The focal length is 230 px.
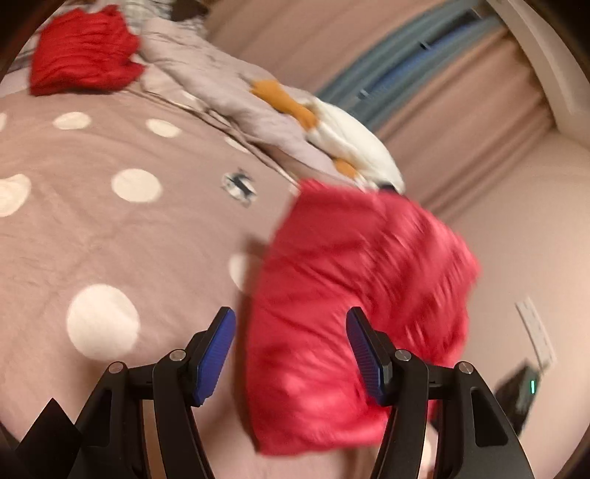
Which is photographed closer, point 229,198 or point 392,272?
point 392,272

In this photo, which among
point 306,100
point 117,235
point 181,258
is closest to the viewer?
point 117,235

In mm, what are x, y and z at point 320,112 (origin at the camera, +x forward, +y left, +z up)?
(608, -83, 436)

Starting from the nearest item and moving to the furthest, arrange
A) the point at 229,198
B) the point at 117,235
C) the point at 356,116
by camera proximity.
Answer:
1. the point at 117,235
2. the point at 229,198
3. the point at 356,116

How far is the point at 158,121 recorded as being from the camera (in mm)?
313

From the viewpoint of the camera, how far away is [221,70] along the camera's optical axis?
59.6 centimetres

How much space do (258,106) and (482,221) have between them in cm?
139.7

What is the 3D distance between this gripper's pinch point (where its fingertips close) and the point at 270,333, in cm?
5.6

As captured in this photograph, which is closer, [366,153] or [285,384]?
[285,384]

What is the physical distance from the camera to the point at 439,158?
108.5cm

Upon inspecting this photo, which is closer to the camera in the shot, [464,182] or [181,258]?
[181,258]

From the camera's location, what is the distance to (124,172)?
21.5cm

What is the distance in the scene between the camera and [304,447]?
11.9 centimetres

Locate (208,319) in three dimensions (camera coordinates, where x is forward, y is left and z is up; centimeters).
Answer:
(20.8, 8.5, -6.5)

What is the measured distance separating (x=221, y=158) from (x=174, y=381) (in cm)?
39.9

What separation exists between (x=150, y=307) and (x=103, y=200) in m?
0.133

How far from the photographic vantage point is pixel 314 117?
0.613 meters

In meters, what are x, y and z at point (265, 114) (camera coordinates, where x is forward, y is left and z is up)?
(0.495, 0.073, 0.352)

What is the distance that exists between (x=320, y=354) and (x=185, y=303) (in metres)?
0.135

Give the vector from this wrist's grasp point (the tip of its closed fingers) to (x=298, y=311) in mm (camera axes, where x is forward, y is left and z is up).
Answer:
(44, -4, -10)

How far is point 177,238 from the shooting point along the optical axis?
0.233m

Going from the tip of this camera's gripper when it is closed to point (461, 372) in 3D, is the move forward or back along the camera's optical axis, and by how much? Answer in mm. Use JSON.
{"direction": "back", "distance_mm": 70}

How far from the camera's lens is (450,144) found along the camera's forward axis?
1.010m

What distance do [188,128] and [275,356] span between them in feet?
1.420

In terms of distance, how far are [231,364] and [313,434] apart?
0.108 metres

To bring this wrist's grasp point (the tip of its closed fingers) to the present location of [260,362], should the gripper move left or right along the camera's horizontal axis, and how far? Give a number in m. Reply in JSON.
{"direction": "left", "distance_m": 0.026}

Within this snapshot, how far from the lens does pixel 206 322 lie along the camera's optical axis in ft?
0.674
